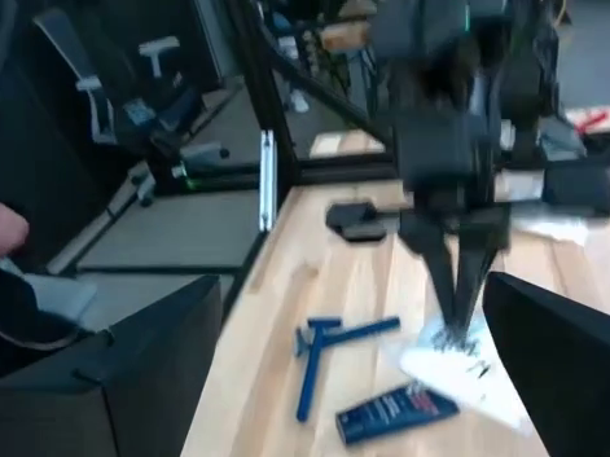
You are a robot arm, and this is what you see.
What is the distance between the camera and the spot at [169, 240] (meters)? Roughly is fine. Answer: 2.26 meters.
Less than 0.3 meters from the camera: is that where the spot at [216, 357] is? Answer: No.
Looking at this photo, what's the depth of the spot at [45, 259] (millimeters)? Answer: 2317 millimeters.
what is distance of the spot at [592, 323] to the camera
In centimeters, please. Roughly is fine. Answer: 7 centimeters.
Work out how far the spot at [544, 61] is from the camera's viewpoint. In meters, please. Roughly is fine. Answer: 0.49 meters.
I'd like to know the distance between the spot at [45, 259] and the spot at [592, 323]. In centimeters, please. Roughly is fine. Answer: 267 centimeters.
